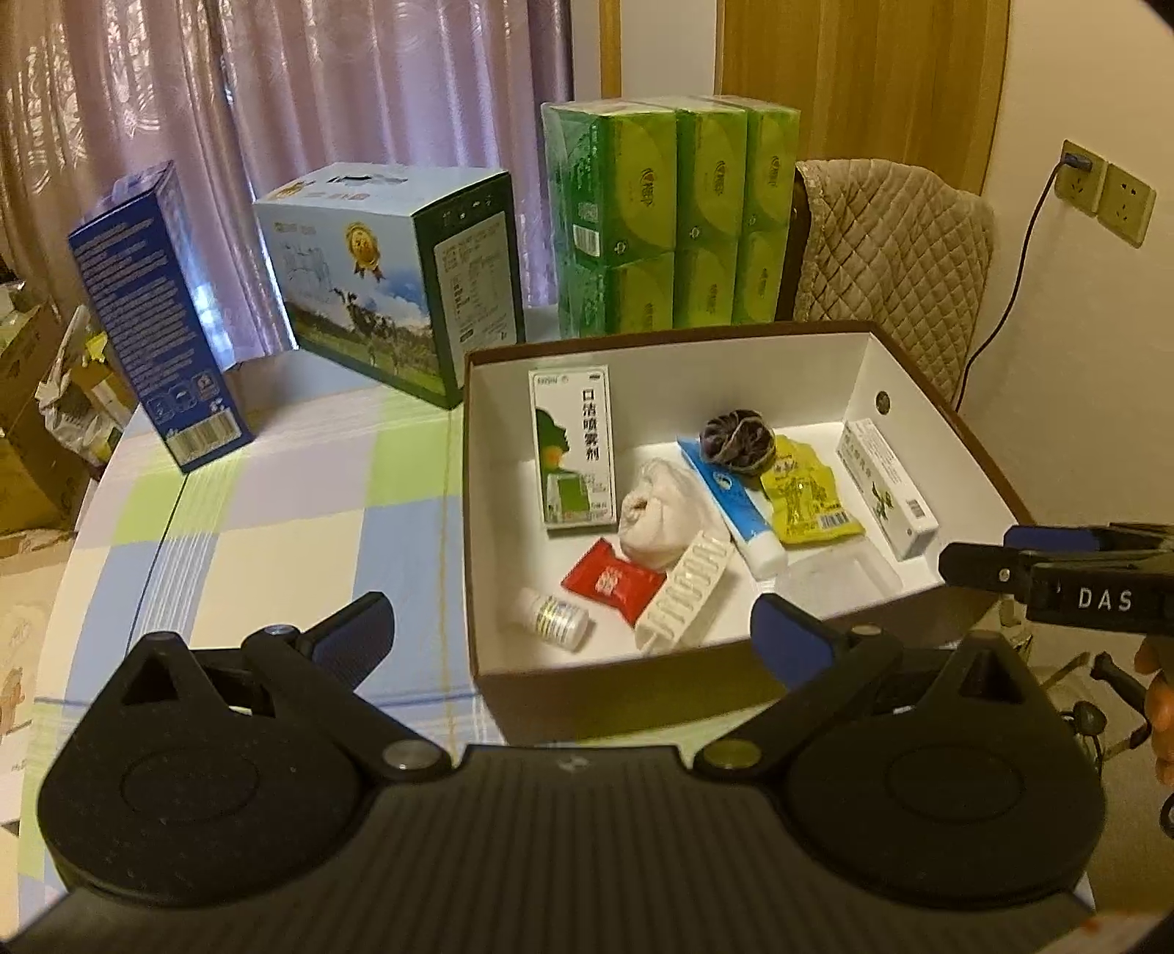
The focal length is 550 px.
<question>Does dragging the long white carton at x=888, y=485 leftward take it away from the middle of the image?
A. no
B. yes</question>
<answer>A</answer>
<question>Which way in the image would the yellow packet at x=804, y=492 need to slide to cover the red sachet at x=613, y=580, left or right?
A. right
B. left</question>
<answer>B</answer>
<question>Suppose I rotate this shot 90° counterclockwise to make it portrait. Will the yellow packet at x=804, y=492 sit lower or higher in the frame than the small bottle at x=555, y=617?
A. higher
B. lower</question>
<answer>A</answer>
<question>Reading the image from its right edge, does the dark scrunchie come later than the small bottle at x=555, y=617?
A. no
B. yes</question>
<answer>A</answer>
